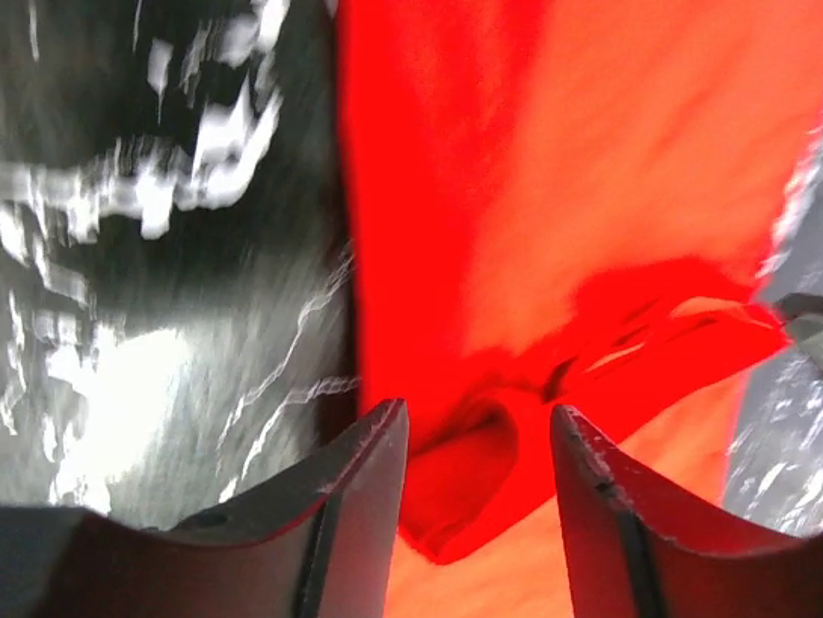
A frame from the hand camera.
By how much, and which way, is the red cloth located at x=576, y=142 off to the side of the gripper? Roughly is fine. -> 3 centimetres to the right.
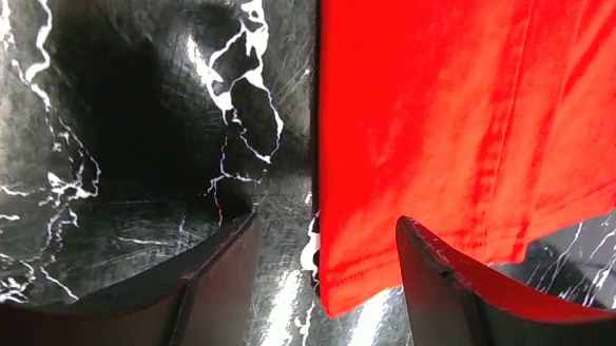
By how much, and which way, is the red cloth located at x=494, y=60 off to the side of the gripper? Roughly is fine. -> 7 centimetres to the right.
